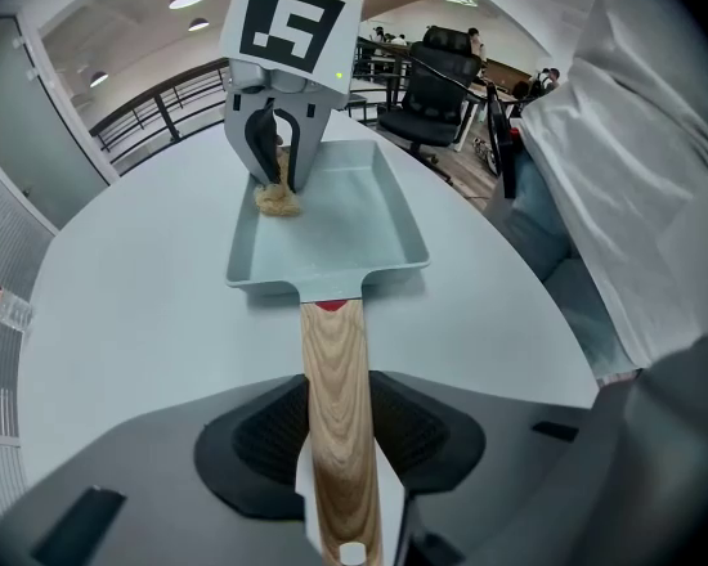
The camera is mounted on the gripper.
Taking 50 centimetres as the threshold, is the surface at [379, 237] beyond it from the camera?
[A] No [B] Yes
[A]
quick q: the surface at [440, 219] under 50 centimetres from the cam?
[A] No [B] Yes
[B]
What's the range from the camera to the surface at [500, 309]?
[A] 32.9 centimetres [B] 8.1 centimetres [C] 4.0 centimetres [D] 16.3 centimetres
[D]
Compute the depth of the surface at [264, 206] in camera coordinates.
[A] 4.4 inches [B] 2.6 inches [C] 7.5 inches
[C]
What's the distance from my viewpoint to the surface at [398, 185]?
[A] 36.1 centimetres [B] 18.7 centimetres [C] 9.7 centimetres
[B]
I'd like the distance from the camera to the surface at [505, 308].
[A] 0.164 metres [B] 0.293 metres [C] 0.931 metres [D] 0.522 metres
[A]
